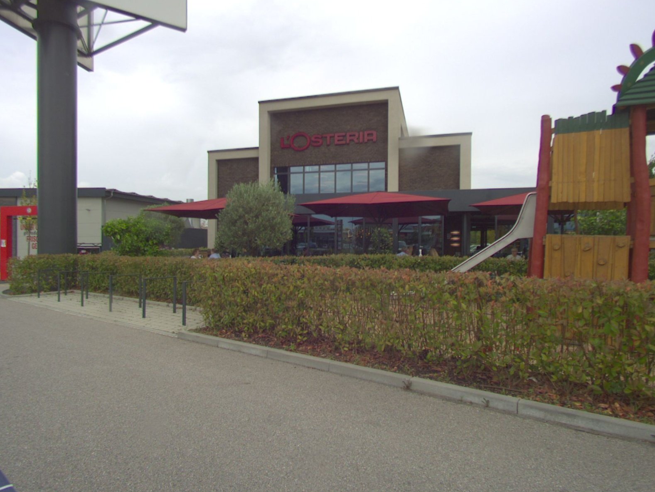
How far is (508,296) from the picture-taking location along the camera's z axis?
4172 mm

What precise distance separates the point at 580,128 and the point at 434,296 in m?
3.80

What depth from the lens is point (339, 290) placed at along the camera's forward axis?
17.0ft

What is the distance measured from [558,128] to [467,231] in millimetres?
15380

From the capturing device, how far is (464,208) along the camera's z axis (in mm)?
17500

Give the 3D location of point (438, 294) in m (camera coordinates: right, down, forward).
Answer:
(1.15, 0.49, 4.39)

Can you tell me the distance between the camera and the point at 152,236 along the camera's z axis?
42.4 feet

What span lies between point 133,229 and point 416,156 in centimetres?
1485

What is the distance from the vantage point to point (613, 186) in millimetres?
6077

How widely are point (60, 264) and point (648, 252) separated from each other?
14.4 metres

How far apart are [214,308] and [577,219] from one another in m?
7.07

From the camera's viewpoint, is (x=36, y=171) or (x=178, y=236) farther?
(x=178, y=236)

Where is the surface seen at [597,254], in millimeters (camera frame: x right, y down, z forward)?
(3797, 118, 6139)

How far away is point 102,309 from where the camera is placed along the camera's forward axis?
9216mm

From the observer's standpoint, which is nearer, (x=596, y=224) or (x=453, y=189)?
(x=596, y=224)

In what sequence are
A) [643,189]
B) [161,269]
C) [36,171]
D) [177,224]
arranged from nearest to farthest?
[643,189]
[161,269]
[36,171]
[177,224]

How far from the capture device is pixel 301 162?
77.8ft

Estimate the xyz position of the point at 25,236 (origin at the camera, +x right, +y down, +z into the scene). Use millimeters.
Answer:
(-24756, -777, 32333)

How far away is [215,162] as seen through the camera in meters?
24.9

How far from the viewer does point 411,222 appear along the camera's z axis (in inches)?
718

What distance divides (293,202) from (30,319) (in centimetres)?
611

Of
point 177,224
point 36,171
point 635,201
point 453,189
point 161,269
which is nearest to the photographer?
point 635,201

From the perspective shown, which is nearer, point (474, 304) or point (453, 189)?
point (474, 304)
